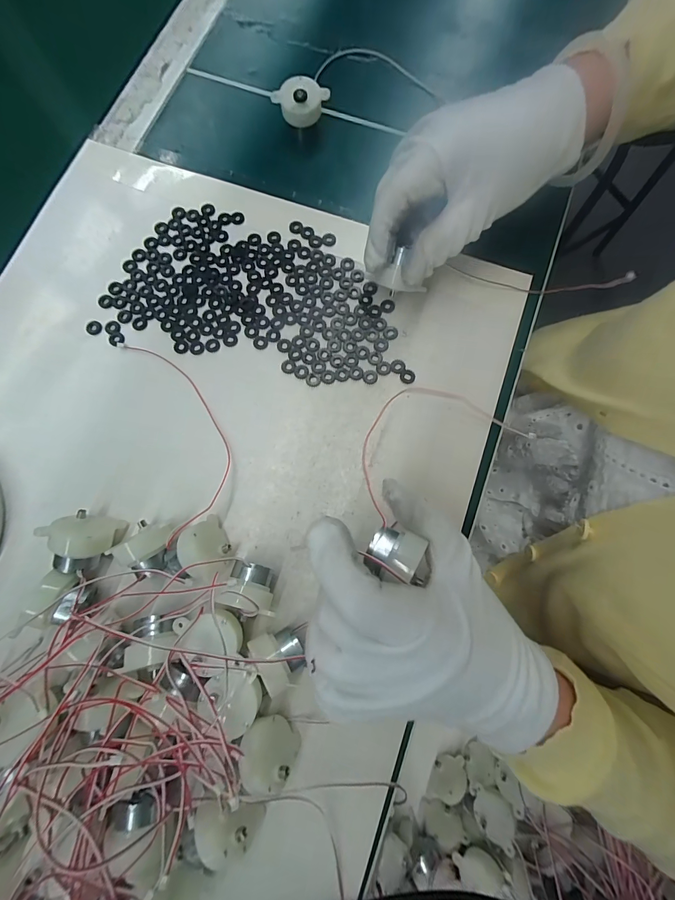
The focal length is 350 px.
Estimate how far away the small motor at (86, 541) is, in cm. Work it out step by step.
Edges: (52, 559), (128, 525)
True size ≈ 5.0 cm
Size in the image = √((128 - 52)² + (559 - 525)²) = 83 px
Distance from the camera = focal length × true size / size in the image = 350 × 5.0 / 83 = 21.1 cm
